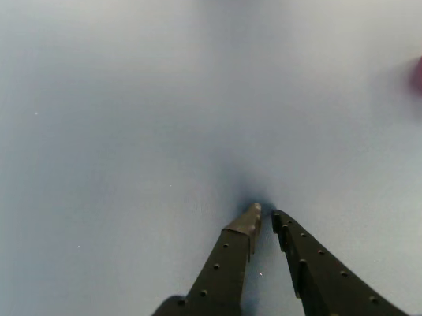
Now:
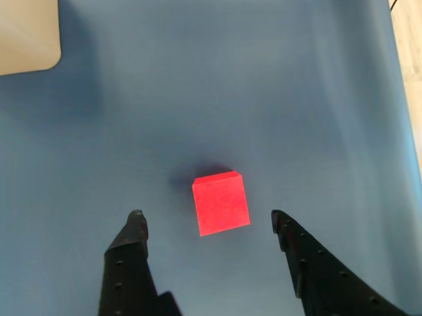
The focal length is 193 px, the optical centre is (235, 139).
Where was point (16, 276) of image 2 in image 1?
[193, 112]
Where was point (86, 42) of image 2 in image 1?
out of view
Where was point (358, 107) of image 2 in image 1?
out of view
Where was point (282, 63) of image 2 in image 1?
out of view
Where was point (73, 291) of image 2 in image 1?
[256, 145]
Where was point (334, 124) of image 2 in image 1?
out of view
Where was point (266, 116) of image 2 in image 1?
out of view
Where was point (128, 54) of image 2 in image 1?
out of view
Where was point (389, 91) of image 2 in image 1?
out of view
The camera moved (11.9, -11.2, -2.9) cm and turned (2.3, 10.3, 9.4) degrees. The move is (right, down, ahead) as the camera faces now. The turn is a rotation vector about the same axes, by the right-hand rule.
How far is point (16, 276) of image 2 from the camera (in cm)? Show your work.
In image 1: (193, 112)
Lens distortion: too large to triangulate
Estimated depth ≈ 14.3 cm
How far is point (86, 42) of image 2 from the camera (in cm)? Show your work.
In image 1: out of view, so can't triangulate
Estimated depth ≈ 15.1 cm
